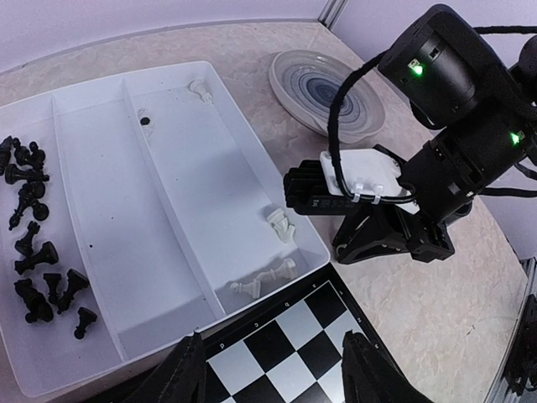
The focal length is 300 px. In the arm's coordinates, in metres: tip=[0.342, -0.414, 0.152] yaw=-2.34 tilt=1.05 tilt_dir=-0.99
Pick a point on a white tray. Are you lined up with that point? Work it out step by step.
White tray: at (101, 234)
Where the gripper would land if lowered vertically: (213, 357)
Error right in the image ≈ -0.100 m
Error up in the image ≈ 0.089 m
Image right, in the arm's axes = (cos(yaw), sin(yaw)) = (cos(-2.34), sin(-2.34)) = (-0.696, -0.718)
Image up, in the arm's axes = (-sin(yaw), cos(yaw)) = (0.718, -0.696)
Move = error right * image right + error up * image up = -0.100 * (-0.696, -0.718) + 0.089 * (0.718, -0.696) = (0.134, 0.010) m
Target = tip + move = (0.342, -0.414) + (0.134, 0.010) = (0.476, -0.404) m
Distance to move = sqrt(0.134^2 + 0.010^2) = 0.134 m
Lined up (within 0.02 m)? 0.134 >= 0.02, so no
